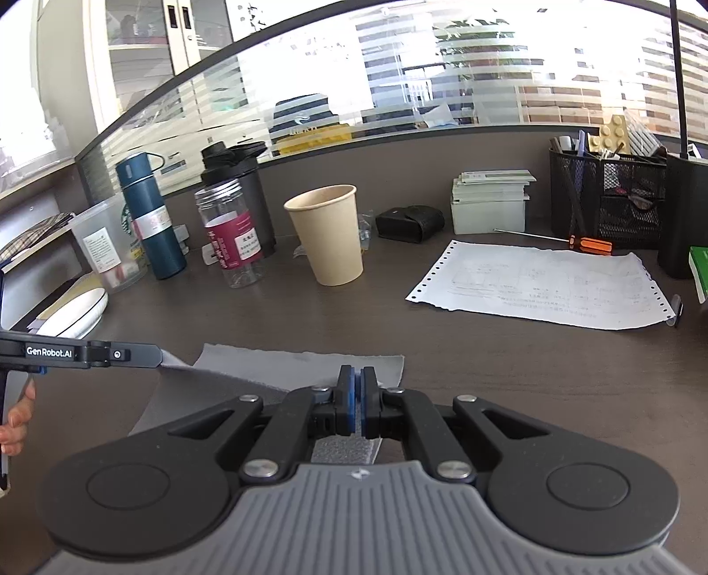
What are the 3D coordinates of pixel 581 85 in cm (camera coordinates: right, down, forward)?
(29.4, -27.4, 29.1)

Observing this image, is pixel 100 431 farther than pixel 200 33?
No

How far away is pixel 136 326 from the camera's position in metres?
0.377

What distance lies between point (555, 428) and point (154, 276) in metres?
0.662

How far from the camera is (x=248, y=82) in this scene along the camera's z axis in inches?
16.73

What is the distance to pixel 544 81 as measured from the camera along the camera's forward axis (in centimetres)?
31.0

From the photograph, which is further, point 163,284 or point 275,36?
point 163,284

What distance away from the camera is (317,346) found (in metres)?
0.266

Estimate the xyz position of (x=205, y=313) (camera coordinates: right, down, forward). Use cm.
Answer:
(-18.2, 2.4, 36.3)

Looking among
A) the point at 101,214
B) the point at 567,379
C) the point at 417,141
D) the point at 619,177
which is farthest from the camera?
the point at 101,214

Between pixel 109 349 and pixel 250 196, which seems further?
pixel 250 196

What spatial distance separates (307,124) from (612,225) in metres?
0.434

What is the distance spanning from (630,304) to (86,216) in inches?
31.00

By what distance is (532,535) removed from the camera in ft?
0.117

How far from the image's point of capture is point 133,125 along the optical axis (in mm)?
524

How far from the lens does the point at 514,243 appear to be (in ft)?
1.135

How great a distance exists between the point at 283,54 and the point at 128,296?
486 millimetres

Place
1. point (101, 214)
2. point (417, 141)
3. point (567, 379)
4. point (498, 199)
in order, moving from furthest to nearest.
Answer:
point (101, 214) > point (417, 141) > point (498, 199) > point (567, 379)

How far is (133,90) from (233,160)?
70.7 centimetres

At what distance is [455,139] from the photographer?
1.280 ft

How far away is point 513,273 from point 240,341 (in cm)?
27.1

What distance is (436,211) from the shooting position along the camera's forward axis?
15.97 inches

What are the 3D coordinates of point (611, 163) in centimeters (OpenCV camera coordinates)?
(27.1, -13.9, 25.2)
